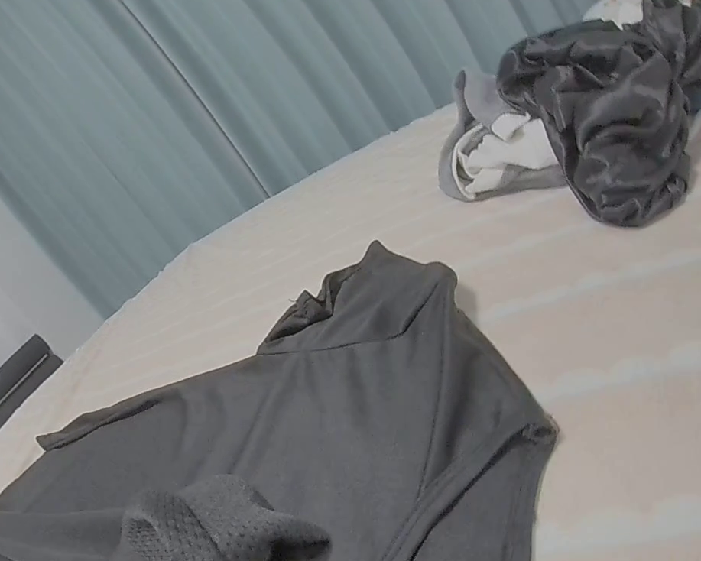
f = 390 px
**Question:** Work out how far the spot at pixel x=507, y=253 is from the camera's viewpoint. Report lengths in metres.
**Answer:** around 0.33 m

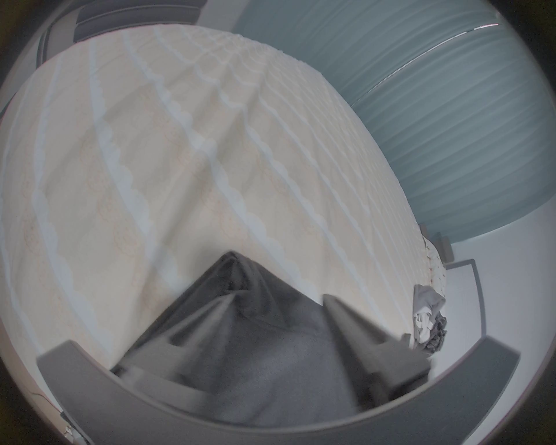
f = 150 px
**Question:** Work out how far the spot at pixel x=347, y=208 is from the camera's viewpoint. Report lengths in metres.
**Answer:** around 0.25 m

